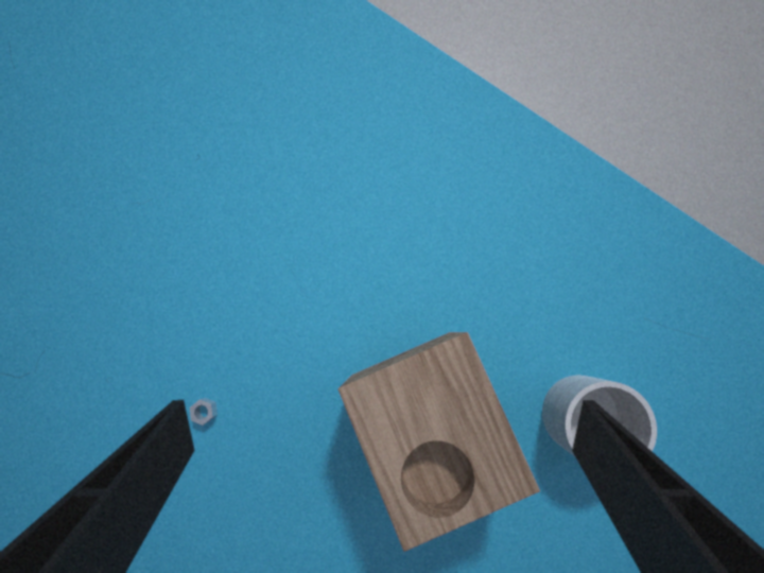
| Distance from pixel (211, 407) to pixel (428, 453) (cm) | 13.0 |
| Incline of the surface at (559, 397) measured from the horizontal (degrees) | 89 |
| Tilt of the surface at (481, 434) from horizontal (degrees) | 0 |
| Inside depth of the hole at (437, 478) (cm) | 1.5 |
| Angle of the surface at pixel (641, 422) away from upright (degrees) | 0 |
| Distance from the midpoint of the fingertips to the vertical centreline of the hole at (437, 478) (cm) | 4.4 |
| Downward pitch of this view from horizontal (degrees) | 83 |
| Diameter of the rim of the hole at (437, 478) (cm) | 3.2 |
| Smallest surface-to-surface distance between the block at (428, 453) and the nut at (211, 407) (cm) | 8.4 |
